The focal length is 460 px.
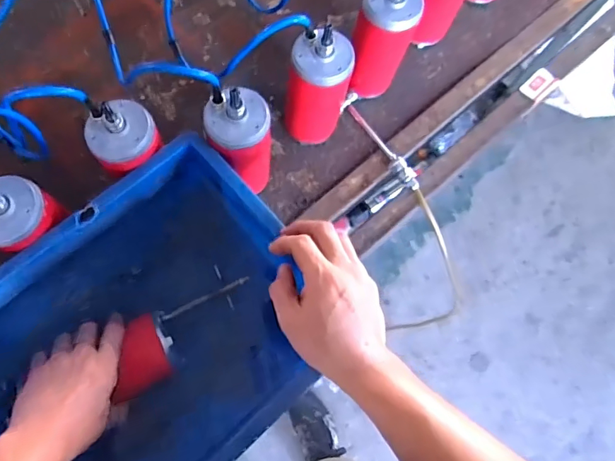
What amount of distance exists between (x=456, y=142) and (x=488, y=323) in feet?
2.753

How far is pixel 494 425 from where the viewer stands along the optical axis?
1308 millimetres

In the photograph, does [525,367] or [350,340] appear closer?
[350,340]

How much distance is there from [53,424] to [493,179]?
1424mm

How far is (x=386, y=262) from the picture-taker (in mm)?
1415

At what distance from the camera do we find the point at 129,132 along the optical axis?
0.476 m

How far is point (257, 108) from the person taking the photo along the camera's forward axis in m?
0.498

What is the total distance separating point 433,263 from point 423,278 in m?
0.055

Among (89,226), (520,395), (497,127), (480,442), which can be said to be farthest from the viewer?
(520,395)

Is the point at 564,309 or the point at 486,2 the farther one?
the point at 564,309

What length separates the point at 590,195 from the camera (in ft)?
4.856

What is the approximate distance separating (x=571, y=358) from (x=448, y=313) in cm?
36.4

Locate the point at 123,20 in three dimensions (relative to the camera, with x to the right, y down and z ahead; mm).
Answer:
(-300, -342, 702)

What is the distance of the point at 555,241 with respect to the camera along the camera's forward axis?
1.491 m

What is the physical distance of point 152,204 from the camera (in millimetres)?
580

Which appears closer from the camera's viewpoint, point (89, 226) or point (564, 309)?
point (89, 226)

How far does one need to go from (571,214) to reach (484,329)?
46.1 centimetres

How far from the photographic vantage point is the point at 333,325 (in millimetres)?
405

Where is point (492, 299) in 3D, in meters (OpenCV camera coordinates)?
(0.522, 0.193, 1.381)

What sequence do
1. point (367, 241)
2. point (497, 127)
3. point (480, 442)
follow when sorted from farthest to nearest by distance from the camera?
point (497, 127)
point (367, 241)
point (480, 442)

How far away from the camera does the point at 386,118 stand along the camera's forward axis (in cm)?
70.0

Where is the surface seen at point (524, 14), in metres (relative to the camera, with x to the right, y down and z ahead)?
(0.357, -0.359, 0.775)

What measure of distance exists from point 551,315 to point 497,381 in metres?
0.245
